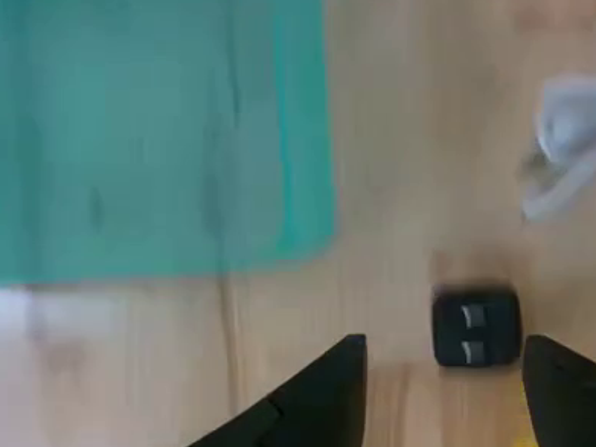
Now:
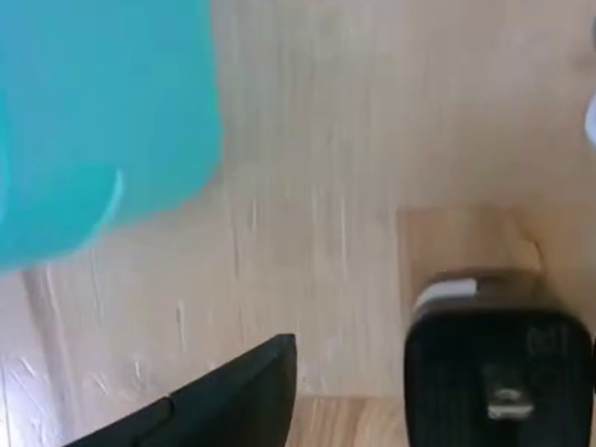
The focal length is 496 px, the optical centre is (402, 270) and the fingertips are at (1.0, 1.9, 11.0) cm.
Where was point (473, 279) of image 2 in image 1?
[470, 284]
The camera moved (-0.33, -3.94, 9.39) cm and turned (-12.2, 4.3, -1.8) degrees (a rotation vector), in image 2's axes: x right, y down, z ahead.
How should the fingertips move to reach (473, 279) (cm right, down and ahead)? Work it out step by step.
Same point in image 1: (470, 284)
Lens distortion: small
Corrected for the turn = (470, 284) rotated by (12.2, -4.3, 1.8) degrees = (434, 179)
Disparity in y = 179 - 279 = -100 px
Pixels from centre = 179 - 270 = -91 px
Depth = (focal length * move down - pixels from centre * move ahead) / disparity = (496 * (-3.94) - (-91) * 9.39) / (-100) = (-1954.24 - (-854.49)) / (-100) = -1099.75 / (-100) = 11.0 cm
Right of the camera = (x - centre x) * depth / focal length = (473 - 402) * 11.0 / 496 = 1.6 cm
Down from the camera = (y - centre y) * depth / focal length = (279 - 270) * 11.0 / 496 = 0.2 cm
From the fingertips = (right, down, depth) - fingertips = (1.6, 0.2, 11.0) - (1.0, 1.9, 11.0) = (0.6, -1.7, 0.0) cm
Would the fingertips close on that exact spot? maybe
